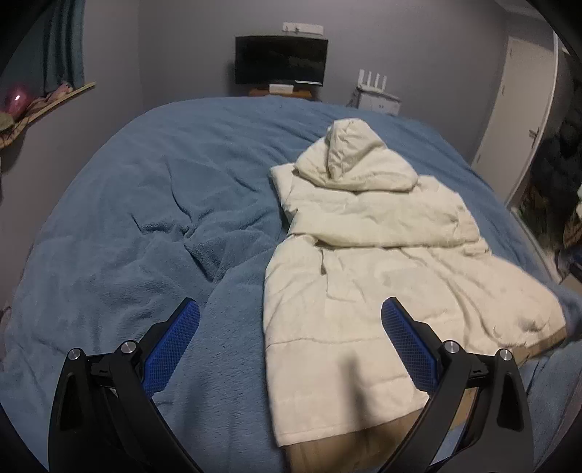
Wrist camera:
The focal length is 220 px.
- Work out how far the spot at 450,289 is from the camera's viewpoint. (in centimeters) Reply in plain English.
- Looking through the camera, the spot at 450,289 is about 21.4cm away.
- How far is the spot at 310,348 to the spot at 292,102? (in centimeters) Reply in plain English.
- The segment joining the spot at 310,348 and the spot at 292,102 has a length of 109.2cm.
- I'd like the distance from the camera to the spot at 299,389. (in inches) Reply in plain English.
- The spot at 299,389 appears at a camera distance of 4.5in.
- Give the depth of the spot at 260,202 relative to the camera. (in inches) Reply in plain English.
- The distance from the camera to the spot at 260,202 is 17.4in.
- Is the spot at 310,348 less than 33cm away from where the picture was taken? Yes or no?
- Yes.
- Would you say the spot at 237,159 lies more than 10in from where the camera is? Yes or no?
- Yes.
